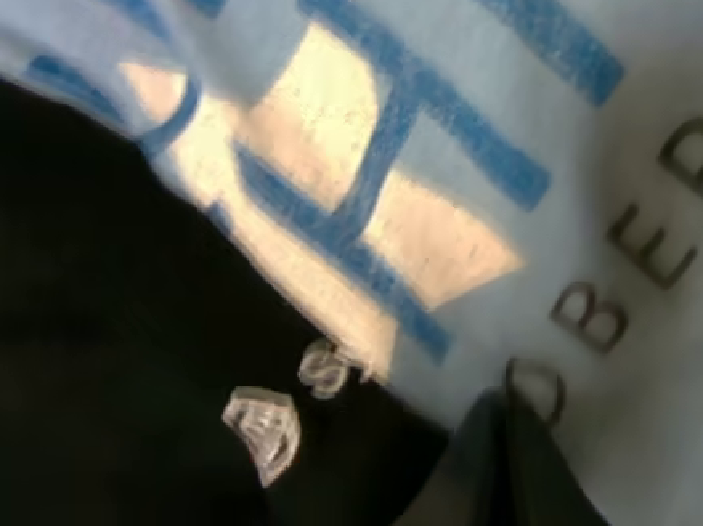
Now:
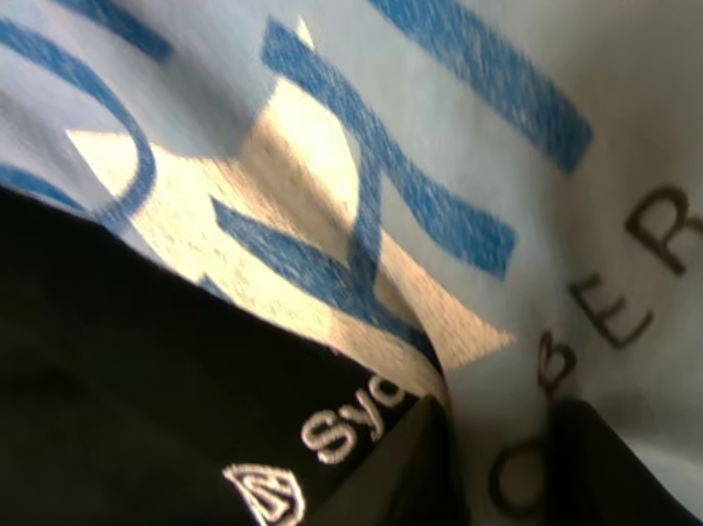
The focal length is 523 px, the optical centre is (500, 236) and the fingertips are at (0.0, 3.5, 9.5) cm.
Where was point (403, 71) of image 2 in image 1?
[456, 17]
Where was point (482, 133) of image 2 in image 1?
[523, 73]
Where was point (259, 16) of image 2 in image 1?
out of view
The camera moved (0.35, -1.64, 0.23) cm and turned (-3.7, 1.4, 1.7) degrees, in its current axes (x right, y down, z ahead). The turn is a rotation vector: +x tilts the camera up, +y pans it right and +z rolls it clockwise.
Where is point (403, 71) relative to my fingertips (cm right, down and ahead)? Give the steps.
In image 1: (456, 17)
Lens distortion: small
With the camera's turn undone = (456, 17) rotated by (3.7, -1.4, -1.7) degrees = (434, -23)
Shift in y = -23 − 71 = -94 px
Pixels from centre = -23 − 236 = -259 px
Depth = (focal length × move down − pixels from centre × move ahead) ÷ shift = (523 × (-1.64) − (-259) × 0.23) ÷ (-94) = (-857.72 − (-59.57)) ÷ (-94) = -798.15 ÷ (-94) = 8.5 cm
Right of the camera = (x − centre x) × depth ÷ focal length = (403 − 500) × 8.5 ÷ 523 = -1.6 cm
Down from the camera = (y − centre y) × depth ÷ focal length = (71 − 236) × 8.5 ÷ 523 = -2.7 cm
From the fingertips = (right, down, depth) − fingertips = (-1.6, -2.7, 8.5) − (0.0, 3.5, 9.5) = (-1.6, -6.2, -1.0) cm
Between the fingers? no
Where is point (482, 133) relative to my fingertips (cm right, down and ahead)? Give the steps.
In image 1: (523, 73)
Lens distortion: small
With the camera's turn undone = (523, 73) rotated by (3.7, -1.4, -1.7) degrees = (505, 35)
Shift in y = 35 − 133 = -98 px
Pixels from centre = 35 − 236 = -201 px
Depth = (focal length × move down − pixels from centre × move ahead) ÷ shift = (523 × (-1.64) − (-201) × 0.23) ÷ (-98) = (-857.72 − (-46.23)) ÷ (-98) = -811.49 ÷ (-98) = 8.3 cm
Right of the camera = (x − centre x) × depth ÷ focal length = (482 − 500) × 8.3 ÷ 523 = -0.3 cm
Down from the camera = (y − centre y) × depth ÷ focal length = (133 − 236) × 8.3 ÷ 523 = -1.6 cm
From the fingertips = (right, down, depth) − fingertips = (-0.3, -1.6, 8.3) − (0.0, 3.5, 9.5) = (-0.3, -5.1, -1.2) cm
Between the fingers? no
